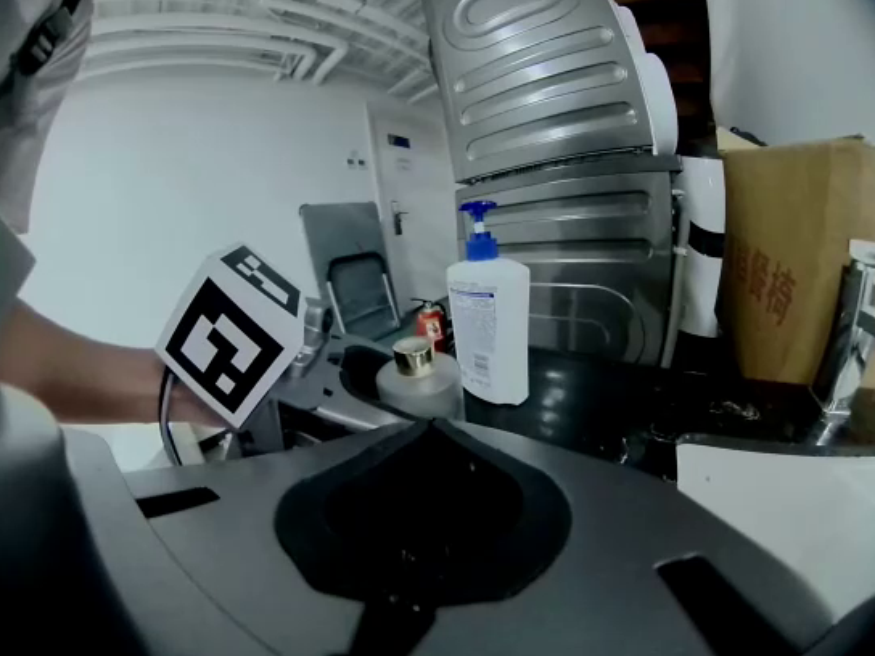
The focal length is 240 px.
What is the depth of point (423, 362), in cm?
16.0
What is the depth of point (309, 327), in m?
0.154
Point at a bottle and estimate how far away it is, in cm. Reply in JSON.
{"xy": [489, 287], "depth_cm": 20.4}
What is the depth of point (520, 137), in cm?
45.4
